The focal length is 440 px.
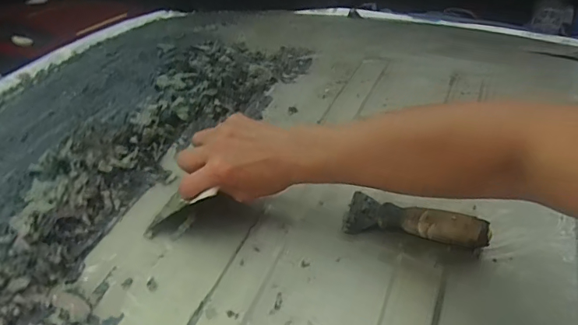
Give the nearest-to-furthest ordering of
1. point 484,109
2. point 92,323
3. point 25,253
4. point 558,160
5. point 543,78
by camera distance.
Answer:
point 558,160, point 484,109, point 92,323, point 25,253, point 543,78

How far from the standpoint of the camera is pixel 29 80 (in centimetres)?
85.7

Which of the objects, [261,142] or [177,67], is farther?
[177,67]

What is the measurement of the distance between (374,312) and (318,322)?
50 millimetres

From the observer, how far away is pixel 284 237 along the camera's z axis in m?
0.457

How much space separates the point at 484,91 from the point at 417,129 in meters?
0.375

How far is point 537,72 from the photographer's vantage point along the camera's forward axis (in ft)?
2.480

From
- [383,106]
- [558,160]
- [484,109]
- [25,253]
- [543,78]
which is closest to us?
[558,160]

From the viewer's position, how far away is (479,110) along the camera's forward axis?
354 millimetres

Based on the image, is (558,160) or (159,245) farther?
(159,245)

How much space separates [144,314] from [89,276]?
0.080 metres

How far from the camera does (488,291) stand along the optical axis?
1.332 feet

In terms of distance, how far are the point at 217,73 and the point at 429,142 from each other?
41.5cm

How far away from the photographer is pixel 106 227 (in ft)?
1.627

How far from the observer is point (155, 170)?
0.564 meters

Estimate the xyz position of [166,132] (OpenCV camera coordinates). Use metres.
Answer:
(-0.173, -0.042, 0.618)

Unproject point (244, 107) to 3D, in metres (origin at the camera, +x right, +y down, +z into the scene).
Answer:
(-0.066, -0.082, 0.656)

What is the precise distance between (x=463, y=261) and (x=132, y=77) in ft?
2.047

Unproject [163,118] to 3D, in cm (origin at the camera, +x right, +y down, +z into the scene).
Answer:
(-18.1, -6.3, 63.0)

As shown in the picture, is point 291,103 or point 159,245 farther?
point 291,103

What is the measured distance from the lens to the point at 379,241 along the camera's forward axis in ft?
1.467

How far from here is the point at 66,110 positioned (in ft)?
2.342

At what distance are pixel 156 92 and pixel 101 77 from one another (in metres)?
0.161
